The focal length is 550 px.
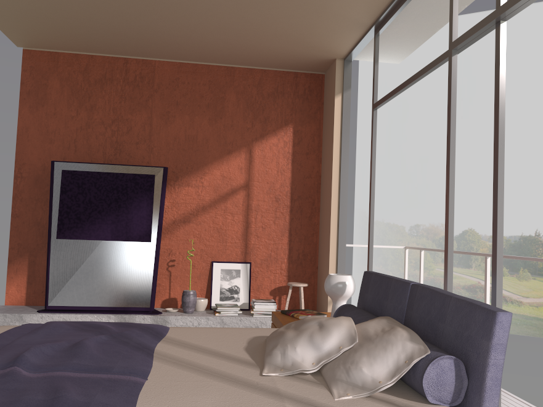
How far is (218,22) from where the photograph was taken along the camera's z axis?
17.0 ft

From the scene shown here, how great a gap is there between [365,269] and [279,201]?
17.9m

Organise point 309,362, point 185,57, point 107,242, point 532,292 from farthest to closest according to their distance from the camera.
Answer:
point 532,292
point 185,57
point 107,242
point 309,362

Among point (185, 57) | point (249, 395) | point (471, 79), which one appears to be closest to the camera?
point (249, 395)

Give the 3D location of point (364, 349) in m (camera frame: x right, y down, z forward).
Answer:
(0.39, 0.62, 2.31)

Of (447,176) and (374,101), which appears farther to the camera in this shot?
(374,101)

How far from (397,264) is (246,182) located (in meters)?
17.6

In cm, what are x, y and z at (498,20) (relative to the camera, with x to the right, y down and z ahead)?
(122, -98, 289)

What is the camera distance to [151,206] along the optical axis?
19.4 feet

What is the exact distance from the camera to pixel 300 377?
2370 millimetres

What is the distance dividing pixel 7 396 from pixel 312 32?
4.35 metres

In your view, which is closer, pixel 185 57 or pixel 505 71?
pixel 505 71

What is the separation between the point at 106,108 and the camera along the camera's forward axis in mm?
6326

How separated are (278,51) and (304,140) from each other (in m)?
1.16

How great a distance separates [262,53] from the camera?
6056 mm

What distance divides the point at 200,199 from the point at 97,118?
1487mm

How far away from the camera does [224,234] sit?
21.1ft

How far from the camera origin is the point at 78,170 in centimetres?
587

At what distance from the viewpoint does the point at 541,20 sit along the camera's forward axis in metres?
20.5

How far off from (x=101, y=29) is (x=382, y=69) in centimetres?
1993

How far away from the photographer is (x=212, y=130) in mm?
6464

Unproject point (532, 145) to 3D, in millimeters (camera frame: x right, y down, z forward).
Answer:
(9887, -2220, 20421)

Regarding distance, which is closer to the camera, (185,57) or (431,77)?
(185,57)
